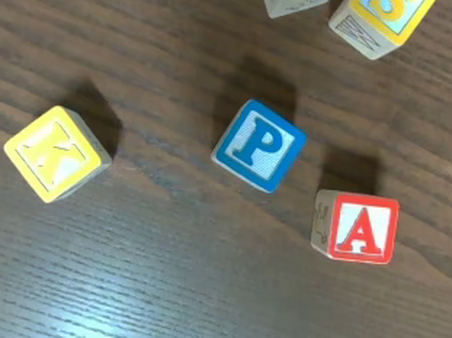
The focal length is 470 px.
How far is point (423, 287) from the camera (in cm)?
24.5
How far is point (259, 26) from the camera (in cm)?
22.5
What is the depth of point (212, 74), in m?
0.225
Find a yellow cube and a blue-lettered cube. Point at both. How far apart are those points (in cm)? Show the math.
Yellow cube: pixel (58, 155), depth ≈ 19.5 cm
Blue-lettered cube: pixel (262, 142), depth ≈ 20.1 cm
Gap across the image ≈ 8.5 cm
Depth gap = 20.1 − 19.5 = 0.6 cm
Total distance = √(gap across the image² + depth gap²) = √(8.5² + 0.6²) = 8.5 cm
